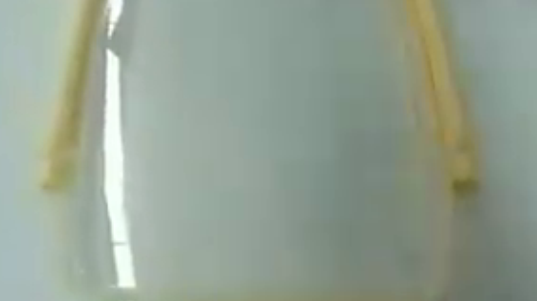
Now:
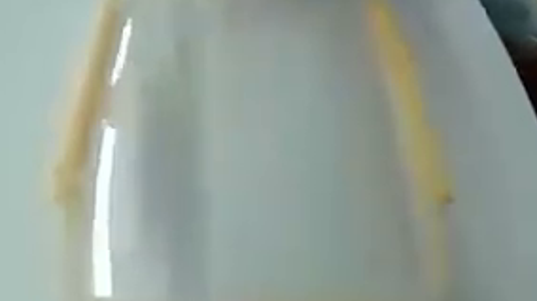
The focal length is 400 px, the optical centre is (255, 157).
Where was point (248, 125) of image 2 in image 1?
[276, 107]
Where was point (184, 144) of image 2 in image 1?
[171, 141]
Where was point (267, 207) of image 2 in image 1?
[311, 247]
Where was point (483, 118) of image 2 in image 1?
out of view
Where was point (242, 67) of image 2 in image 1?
[263, 13]
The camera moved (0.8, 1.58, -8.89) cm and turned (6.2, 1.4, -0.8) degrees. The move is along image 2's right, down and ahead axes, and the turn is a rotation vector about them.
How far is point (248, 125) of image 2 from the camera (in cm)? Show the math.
Match in image 1: (276, 107)
Lens distortion: small
With the camera's turn undone = (276, 107) rotated by (-6.2, -1.4, 0.8) degrees = (266, 151)
Shift in y = 151 − 125 = 26 px
Pixels from centre = 151 − 157 = -6 px
Depth = (focal length × move down − pixels from centre × move ahead) / shift = (400 × 1.58 − (-6) × (-8.89)) / 26 = (632 − 53.34) / 26 = 578.66 / 26 = 22.3 cm
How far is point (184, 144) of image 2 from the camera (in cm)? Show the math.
Match in image 1: (171, 141)
Lens distortion: small
With the camera's turn undone = (171, 141) rotated by (-6.2, -1.4, 0.8) degrees = (161, 183)
Shift in y = 183 − 144 = 39 px
Pixels from centre = 183 − 157 = 26 px
Depth = (focal length × move down − pixels from centre × move ahead) / shift = (400 × 1.58 − 26 × (-8.89)) / 39 = (632 − (-231.14)) / 39 = 863.14 / 39 = 22.1 cm
